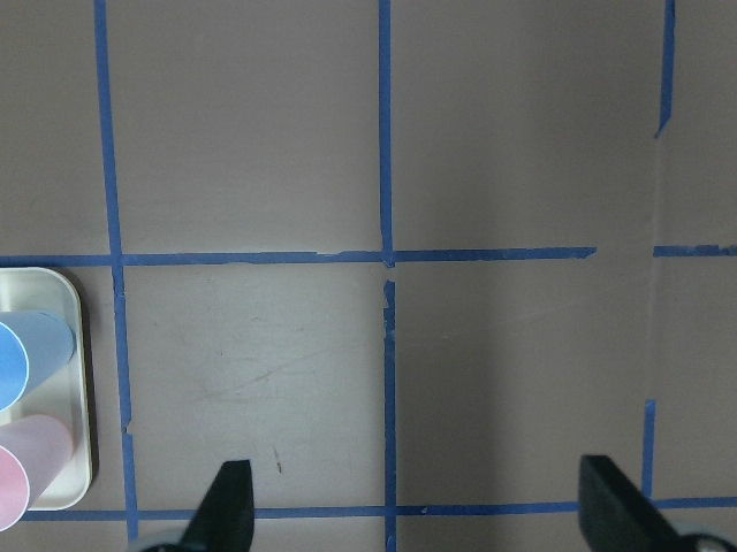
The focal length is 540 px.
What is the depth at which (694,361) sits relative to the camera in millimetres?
492

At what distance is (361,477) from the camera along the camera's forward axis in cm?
50.2

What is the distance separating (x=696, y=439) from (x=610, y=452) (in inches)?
3.23

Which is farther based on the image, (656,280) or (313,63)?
(656,280)

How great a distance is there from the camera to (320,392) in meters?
0.488

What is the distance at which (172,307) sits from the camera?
473 millimetres

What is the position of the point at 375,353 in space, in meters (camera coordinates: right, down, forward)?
(-0.002, 0.070, 0.484)

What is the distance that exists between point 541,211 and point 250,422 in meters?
0.322

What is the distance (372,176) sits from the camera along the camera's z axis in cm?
45.9

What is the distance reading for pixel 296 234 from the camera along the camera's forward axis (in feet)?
1.526

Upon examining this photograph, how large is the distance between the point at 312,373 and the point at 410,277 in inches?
4.85

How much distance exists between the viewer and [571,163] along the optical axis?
0.461m

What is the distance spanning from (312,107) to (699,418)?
17.75 inches

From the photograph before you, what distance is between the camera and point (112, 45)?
43.7 cm

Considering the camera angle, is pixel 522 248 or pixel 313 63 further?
pixel 522 248

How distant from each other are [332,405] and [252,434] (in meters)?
0.078

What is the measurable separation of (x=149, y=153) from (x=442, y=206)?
0.252 meters

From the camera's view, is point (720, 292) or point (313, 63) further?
point (720, 292)

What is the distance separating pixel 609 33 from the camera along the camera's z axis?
1.457 feet

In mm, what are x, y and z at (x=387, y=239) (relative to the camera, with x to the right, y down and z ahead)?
(8, -31, 468)

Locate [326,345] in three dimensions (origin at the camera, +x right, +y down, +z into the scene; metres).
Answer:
(-0.046, 0.063, 0.481)
